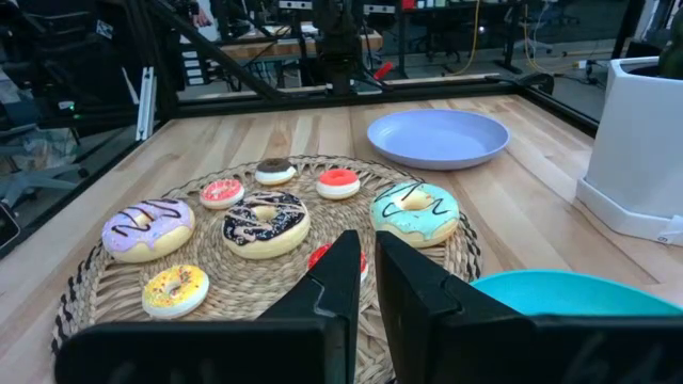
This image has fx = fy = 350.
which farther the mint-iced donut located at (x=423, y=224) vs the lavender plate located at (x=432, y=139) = the lavender plate
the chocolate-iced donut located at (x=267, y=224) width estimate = 8 cm
